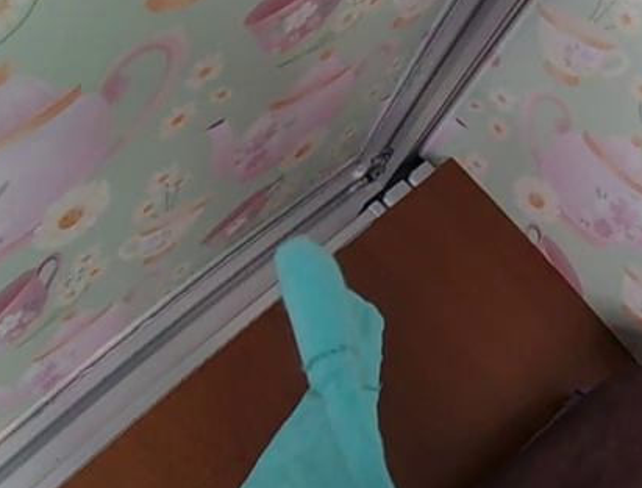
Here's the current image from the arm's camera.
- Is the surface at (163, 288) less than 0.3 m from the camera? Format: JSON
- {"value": false}
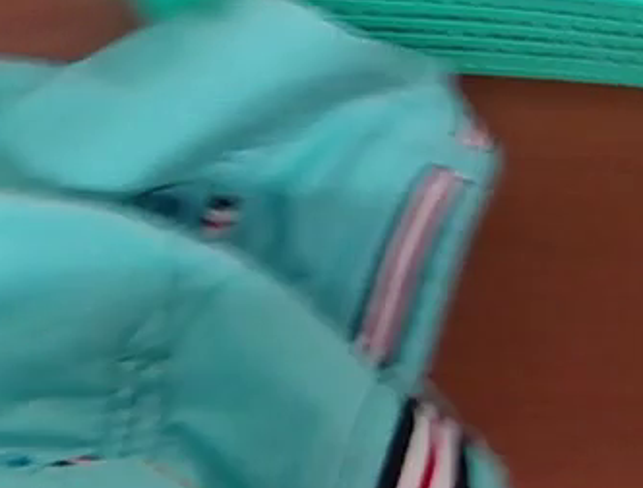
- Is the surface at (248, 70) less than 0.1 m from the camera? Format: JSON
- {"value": false}
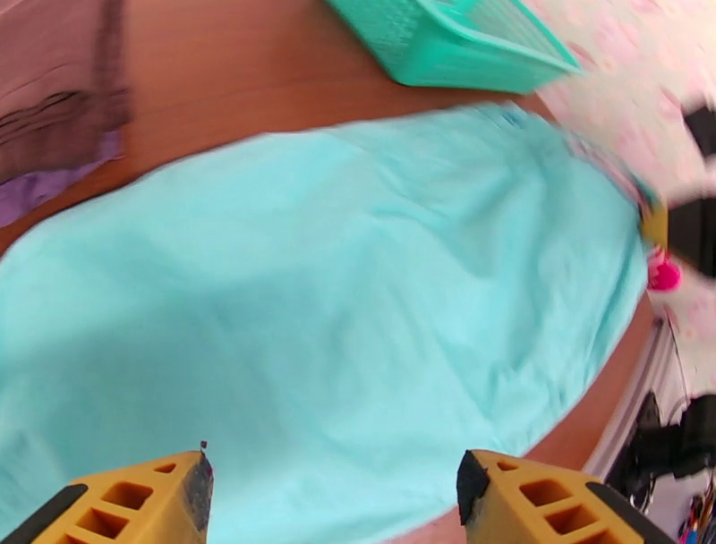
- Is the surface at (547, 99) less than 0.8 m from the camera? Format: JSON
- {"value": true}
